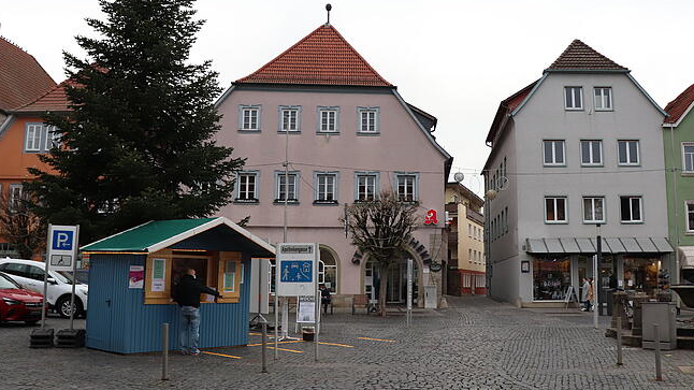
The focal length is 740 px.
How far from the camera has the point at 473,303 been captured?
44.5 m

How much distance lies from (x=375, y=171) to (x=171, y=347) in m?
22.2

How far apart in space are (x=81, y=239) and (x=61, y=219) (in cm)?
83

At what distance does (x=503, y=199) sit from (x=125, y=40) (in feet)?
99.6

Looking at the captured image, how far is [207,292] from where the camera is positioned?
15027mm

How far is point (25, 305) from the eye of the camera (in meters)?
21.5

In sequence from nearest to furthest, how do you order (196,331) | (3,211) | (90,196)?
(196,331) < (90,196) < (3,211)

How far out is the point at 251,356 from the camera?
50.0 feet

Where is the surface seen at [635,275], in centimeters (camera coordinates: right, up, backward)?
(1512, -422, -3825)

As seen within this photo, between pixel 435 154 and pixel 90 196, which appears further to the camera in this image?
pixel 435 154

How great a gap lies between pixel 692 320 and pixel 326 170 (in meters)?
21.2

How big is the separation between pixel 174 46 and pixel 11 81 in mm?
32997

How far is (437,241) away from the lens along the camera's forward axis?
35.9 meters

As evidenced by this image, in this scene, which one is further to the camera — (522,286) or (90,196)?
(522,286)

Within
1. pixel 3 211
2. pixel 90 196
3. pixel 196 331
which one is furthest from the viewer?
pixel 3 211

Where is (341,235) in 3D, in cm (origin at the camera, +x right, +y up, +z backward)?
(-29, -202, -3663)

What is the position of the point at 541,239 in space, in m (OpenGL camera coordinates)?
(10.22, -2.31, -38.41)

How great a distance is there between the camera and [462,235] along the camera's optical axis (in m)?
72.6

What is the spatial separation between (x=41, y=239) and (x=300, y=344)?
21.1m

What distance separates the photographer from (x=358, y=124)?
37.4 meters

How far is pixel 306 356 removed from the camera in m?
15.4

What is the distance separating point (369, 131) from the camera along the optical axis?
37.2 meters

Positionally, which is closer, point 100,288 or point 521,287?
point 100,288
